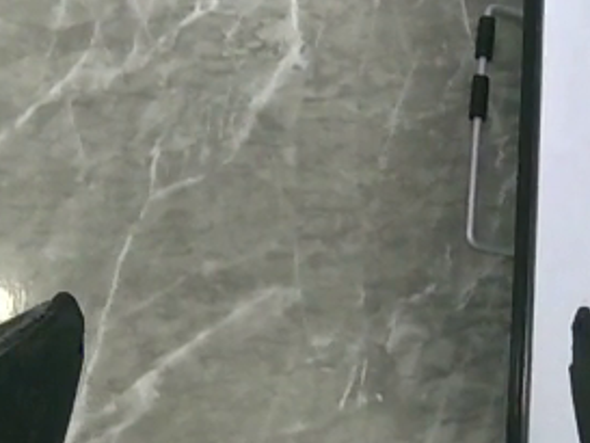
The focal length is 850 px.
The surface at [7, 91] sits 16 in from the camera.
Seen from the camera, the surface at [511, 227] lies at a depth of 19 in.
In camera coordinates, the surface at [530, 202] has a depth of 10 in.
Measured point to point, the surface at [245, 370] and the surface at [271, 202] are 3 in apart.
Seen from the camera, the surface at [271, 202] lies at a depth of 18 in.
